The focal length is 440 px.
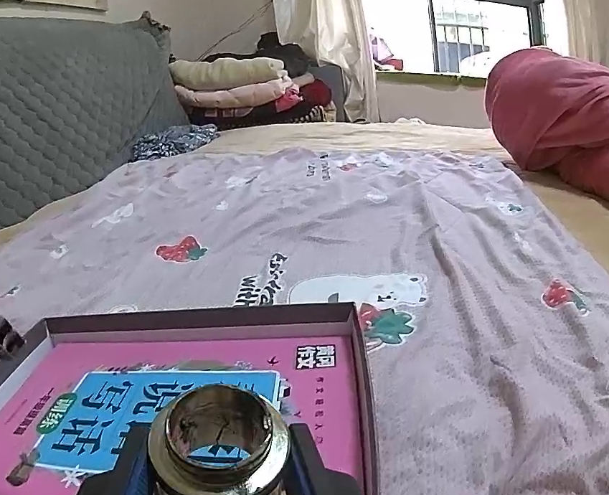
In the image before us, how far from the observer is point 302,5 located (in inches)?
96.84

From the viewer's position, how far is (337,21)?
2.510 m

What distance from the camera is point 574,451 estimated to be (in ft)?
0.742

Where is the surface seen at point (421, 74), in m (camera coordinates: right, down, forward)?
(0.806, -1.156, 2.717)

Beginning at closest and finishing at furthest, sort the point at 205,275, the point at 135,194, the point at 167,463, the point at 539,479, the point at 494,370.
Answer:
the point at 167,463 < the point at 539,479 < the point at 494,370 < the point at 205,275 < the point at 135,194

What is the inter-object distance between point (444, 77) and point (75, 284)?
109.81 inches

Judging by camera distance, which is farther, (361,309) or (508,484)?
(361,309)

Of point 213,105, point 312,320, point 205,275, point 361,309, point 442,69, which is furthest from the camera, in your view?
point 442,69

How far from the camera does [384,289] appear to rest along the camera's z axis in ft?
1.524

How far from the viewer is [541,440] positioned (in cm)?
24.0

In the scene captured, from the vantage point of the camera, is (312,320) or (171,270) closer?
(312,320)

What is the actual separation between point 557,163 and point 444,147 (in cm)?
38.4

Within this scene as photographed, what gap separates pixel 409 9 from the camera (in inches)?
122.14

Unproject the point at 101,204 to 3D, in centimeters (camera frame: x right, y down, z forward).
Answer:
(-39.0, -9.4, 79.6)

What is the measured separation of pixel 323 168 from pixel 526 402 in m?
0.724

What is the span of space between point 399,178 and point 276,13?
2194 mm

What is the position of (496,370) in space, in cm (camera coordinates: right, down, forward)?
(15.4, 8.9, 31.5)

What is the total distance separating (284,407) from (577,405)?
22.0 centimetres

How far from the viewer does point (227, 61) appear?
1884mm

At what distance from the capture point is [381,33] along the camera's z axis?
125.79 inches

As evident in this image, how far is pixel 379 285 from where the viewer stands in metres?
0.473

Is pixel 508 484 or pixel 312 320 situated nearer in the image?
pixel 508 484

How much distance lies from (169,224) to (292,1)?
7.672 feet
